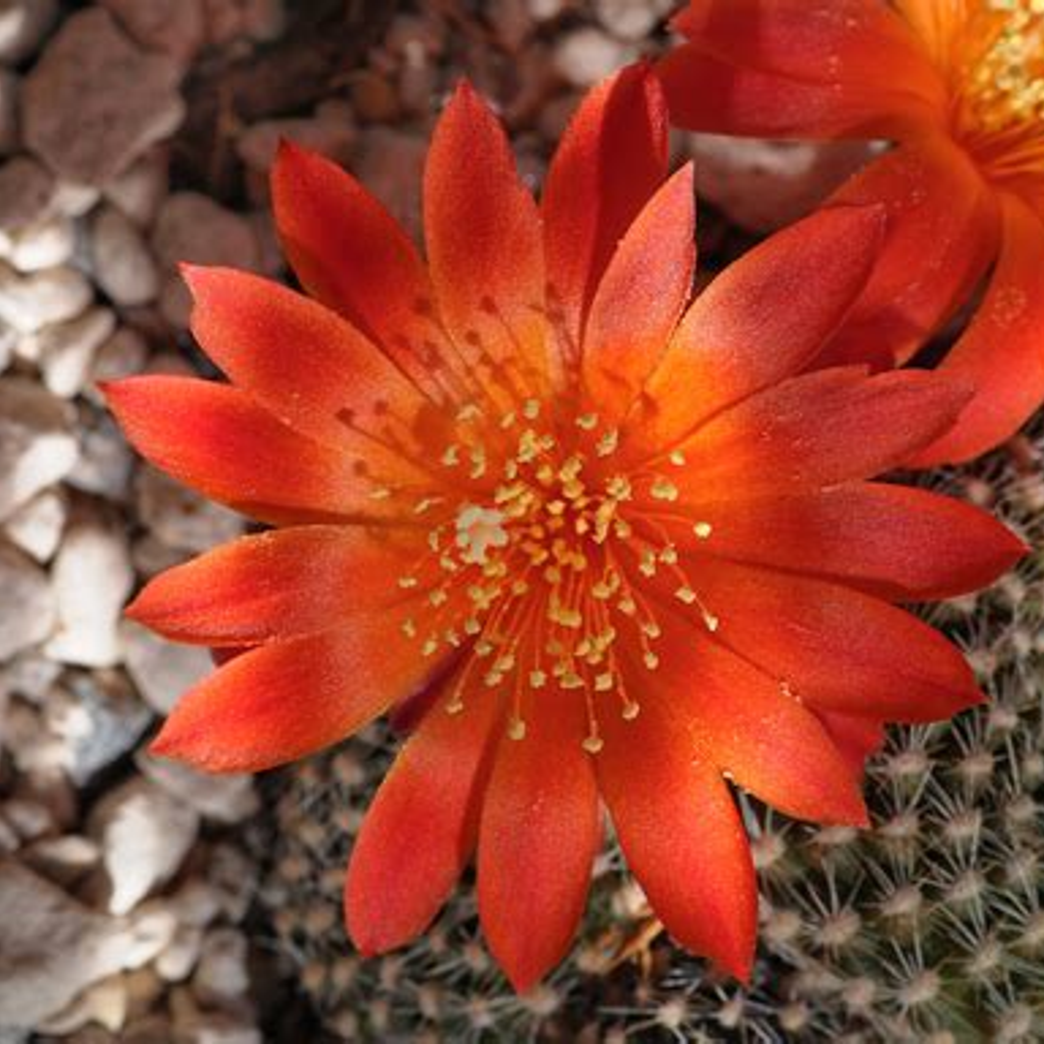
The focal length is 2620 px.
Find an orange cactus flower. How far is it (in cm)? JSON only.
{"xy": [555, 526], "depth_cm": 13.3}
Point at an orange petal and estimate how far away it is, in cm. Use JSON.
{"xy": [863, 539], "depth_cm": 13.0}
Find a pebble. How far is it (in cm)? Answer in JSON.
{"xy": [50, 947], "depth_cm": 15.0}
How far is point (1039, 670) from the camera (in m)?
0.14
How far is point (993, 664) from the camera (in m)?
0.14
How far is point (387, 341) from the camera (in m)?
0.13
